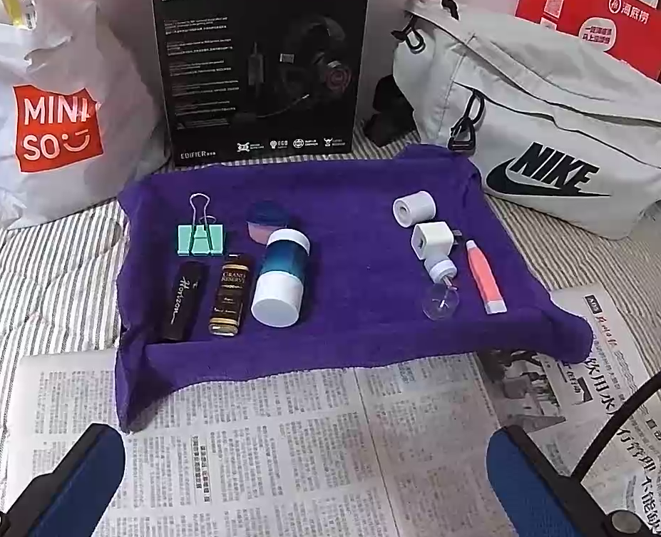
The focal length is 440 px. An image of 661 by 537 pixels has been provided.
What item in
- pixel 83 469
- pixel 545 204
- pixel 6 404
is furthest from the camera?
pixel 545 204

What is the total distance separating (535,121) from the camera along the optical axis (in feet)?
1.327

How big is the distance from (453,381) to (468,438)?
0.048 metres

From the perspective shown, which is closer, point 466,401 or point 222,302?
point 466,401

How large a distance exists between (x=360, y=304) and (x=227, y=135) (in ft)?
0.823

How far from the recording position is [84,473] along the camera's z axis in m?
0.075

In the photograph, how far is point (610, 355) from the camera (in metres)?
0.336

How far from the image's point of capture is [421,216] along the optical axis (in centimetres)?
41.4

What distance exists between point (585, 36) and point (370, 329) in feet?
1.565

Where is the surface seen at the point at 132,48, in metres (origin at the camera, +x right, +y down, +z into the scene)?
(-0.202, -0.235, 0.382)

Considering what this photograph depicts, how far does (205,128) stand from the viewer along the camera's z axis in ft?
1.475

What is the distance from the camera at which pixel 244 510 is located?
0.787ft

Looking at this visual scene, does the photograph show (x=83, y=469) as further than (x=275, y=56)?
No

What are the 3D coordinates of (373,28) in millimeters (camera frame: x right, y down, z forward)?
(57, -305, 495)

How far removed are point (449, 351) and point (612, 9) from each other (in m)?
0.496

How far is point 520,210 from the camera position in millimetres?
474

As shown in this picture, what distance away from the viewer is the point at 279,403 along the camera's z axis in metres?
0.295

